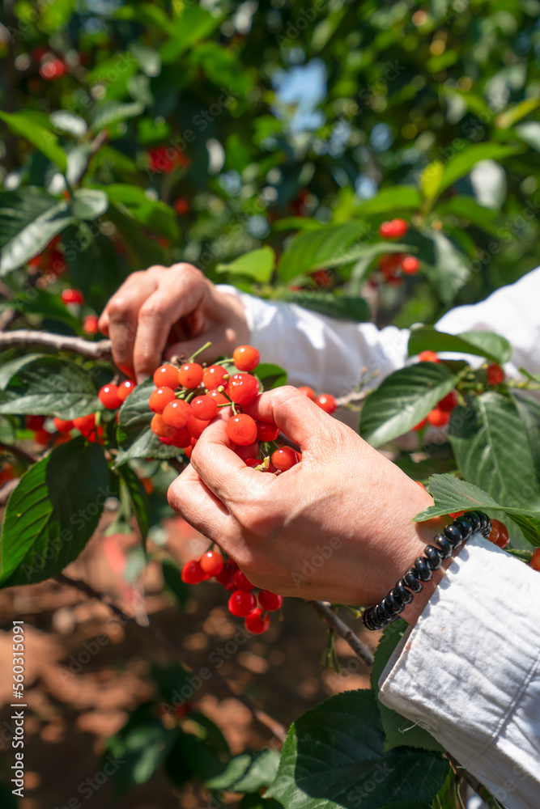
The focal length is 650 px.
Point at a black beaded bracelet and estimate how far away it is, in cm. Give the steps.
Pixel: (427, 568)
Edge pixels: (367, 626), (482, 511)
Size in the image = sqrt((482 - 367)**2 + (626 - 511)**2) = 163 px
Actual size ~ 6.3 cm
Depth = focal length * actual size / size in the image = 650 * 6.3 / 163 = 25.1 cm
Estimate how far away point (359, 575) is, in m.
0.259
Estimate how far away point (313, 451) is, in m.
0.263
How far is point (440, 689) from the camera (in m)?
0.251
